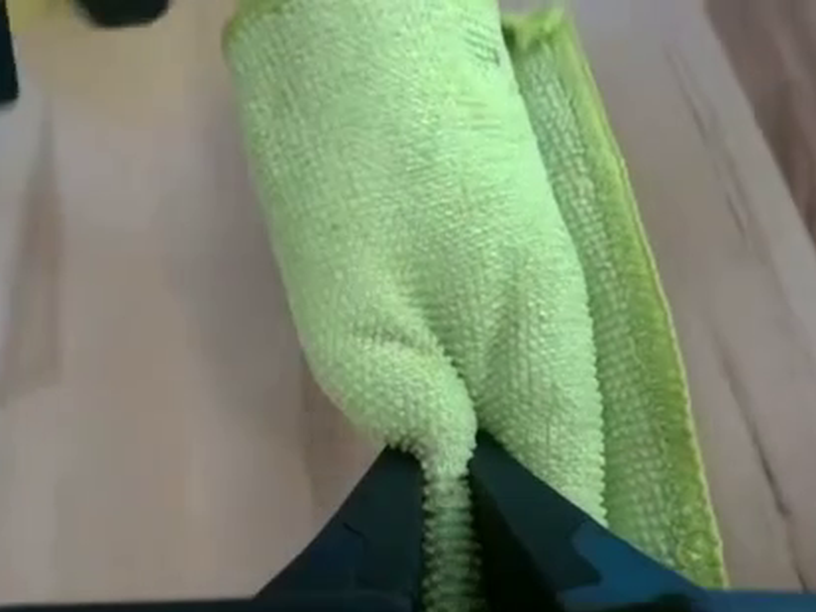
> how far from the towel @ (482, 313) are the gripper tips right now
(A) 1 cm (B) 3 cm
(B)
